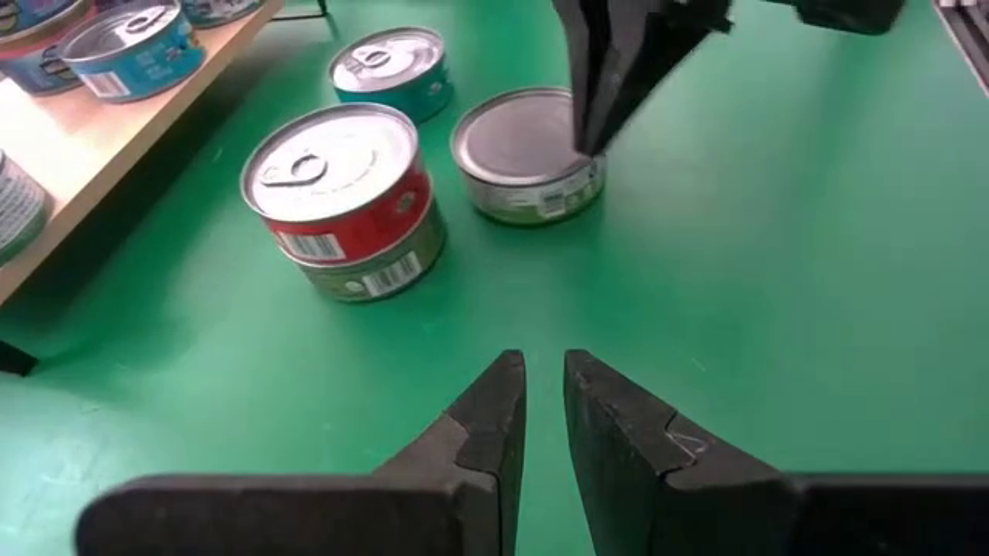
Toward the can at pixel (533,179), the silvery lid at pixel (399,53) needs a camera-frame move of 0.09 m to the right, 0.11 m down and 0.10 m back.
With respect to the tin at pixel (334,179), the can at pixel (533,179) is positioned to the right in the frame.
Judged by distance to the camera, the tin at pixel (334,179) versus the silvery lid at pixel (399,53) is closer.
